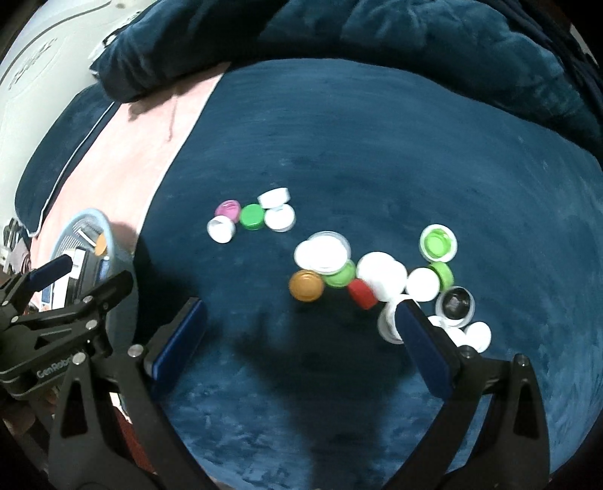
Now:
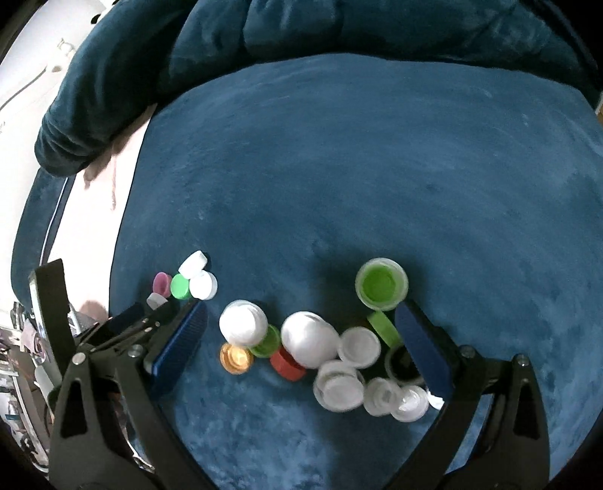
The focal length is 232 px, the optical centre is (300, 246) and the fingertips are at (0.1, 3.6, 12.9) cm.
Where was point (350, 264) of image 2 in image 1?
[416, 225]
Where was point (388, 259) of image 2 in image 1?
[445, 227]
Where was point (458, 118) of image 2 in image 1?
[498, 151]
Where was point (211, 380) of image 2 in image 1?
[271, 311]
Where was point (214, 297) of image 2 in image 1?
[290, 231]
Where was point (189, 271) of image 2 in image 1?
[269, 202]
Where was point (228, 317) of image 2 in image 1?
[309, 245]
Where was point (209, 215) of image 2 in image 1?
[292, 164]
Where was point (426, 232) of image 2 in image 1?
[469, 219]
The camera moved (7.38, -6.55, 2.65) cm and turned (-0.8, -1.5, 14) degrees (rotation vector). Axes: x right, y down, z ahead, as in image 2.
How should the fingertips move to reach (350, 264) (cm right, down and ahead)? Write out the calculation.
In image 1: (416, 225)
Lens distortion: too large to triangulate
Depth by eye ≈ 18.4 cm
Right of the camera = (x - centre x) * depth / focal length = (350 - 300) * 18.4 / 232 = 4.0 cm
Down from the camera = (y - centre y) * depth / focal length = (264 - 246) * 18.4 / 232 = 1.4 cm
From the fingertips = (right, down, depth) - fingertips = (4.0, 1.4, 18.4) - (0.1, 3.6, 12.9) = (3.9, -2.2, 5.5) cm
Between the fingers? no
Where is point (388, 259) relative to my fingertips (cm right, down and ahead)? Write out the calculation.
In image 1: (445, 227)
Lens distortion: too large to triangulate
Depth by eye ≈ 16.5 cm
Right of the camera ≈ 6.6 cm
Down from the camera ≈ 1.0 cm
From the fingertips = (right, down, depth) - fingertips = (6.6, 1.0, 16.5) - (0.1, 3.6, 12.9) = (6.5, -2.6, 3.6) cm
Between the fingers? no
